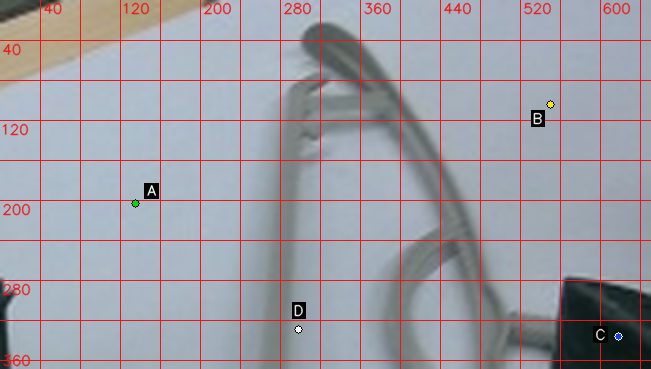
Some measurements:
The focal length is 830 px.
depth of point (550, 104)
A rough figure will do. About 51 centimeters.
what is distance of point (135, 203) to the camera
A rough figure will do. About 41 centimeters.
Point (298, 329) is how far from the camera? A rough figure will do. About 36 centimeters.
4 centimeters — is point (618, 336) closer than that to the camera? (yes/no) No.
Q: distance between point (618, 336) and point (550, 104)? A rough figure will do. About 43 centimeters.
